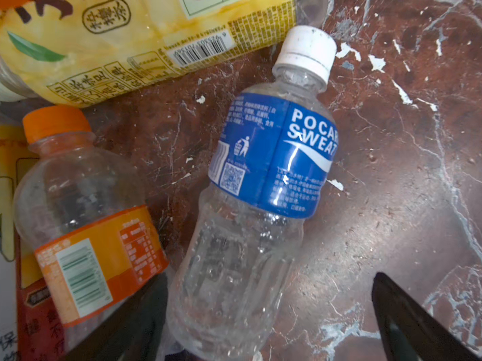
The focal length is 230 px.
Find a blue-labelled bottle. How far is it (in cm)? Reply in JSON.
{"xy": [273, 167], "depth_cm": 10.2}
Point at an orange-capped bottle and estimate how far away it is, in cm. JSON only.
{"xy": [83, 209], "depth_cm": 12.0}
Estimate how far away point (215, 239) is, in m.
0.107
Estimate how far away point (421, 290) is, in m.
0.157
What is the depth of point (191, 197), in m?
0.170
